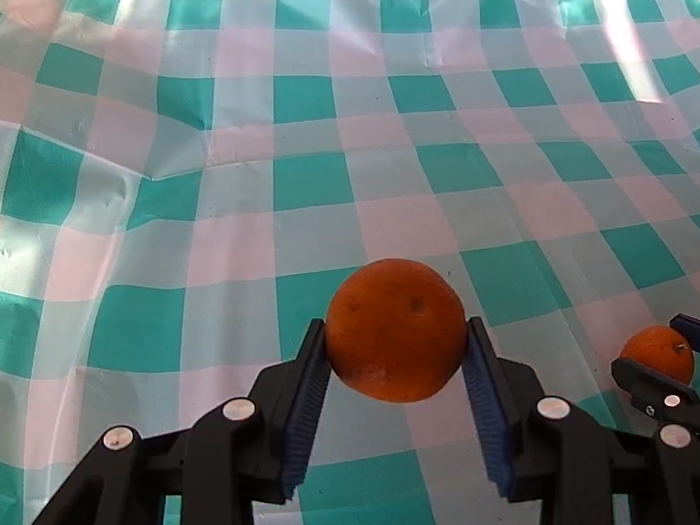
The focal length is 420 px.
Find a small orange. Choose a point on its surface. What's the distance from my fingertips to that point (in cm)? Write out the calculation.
Where the fingertips would meet: pixel (397, 337), depth ≈ 13.1 cm
Small orange: pixel (394, 322), depth ≈ 10.2 cm
Forward = object depth - fingertip depth = 10.2 - 13.1 = -2.9 cm
Right of the fingertips ≈ -0.1 cm
Down from the fingertips ≈ -1.2 cm
Distance = √(forward² + right² + down²) = √((-2.9)² + (-0.1)² + (-1.2)²) = 3.1 cm
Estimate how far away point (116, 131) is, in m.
0.256
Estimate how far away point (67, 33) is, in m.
0.244
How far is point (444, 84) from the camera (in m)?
0.404
